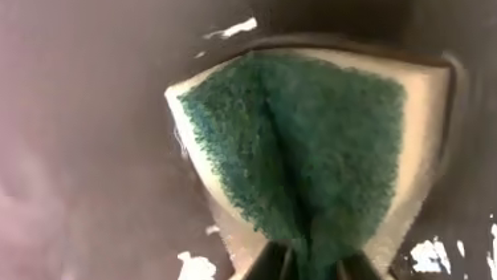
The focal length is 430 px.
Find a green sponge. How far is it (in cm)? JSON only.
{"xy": [264, 134], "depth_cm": 9.1}
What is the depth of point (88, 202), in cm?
10.6
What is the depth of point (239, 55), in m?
0.096
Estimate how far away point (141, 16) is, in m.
0.095
